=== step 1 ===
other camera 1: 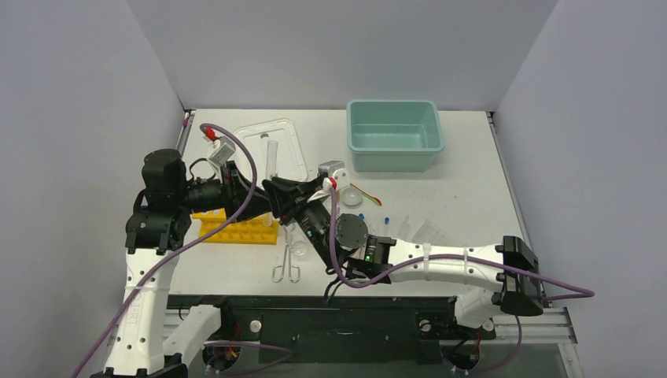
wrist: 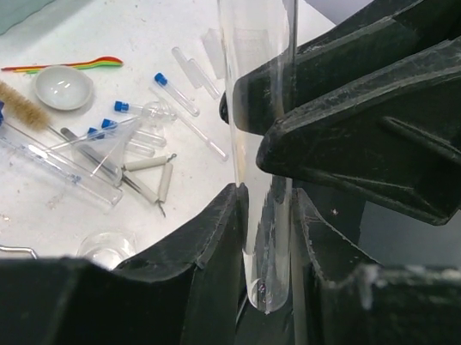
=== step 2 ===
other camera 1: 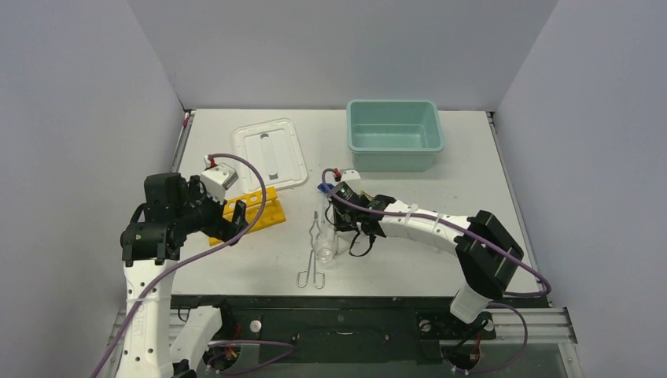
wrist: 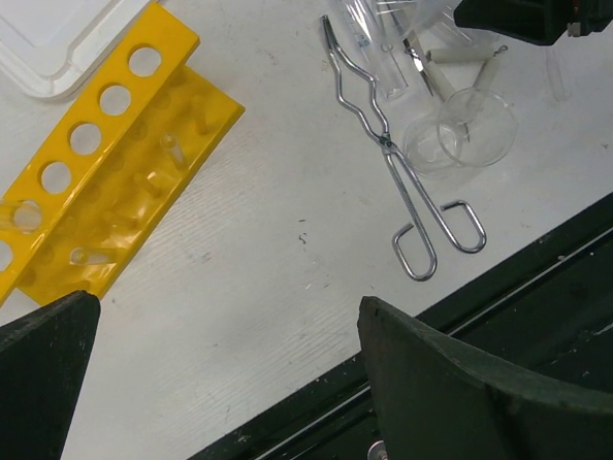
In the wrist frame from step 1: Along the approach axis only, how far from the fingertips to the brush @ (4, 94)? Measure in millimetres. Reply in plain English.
236 millimeters more.

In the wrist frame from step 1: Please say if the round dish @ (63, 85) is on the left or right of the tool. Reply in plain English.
That's left.

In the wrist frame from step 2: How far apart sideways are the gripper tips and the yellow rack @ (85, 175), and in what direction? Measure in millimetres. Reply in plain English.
97 millimeters left or so.

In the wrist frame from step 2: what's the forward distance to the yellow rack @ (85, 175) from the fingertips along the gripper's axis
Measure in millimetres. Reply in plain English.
138 millimeters ahead.

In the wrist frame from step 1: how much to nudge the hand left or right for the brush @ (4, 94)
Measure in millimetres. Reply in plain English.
317 millimeters left, roughly.

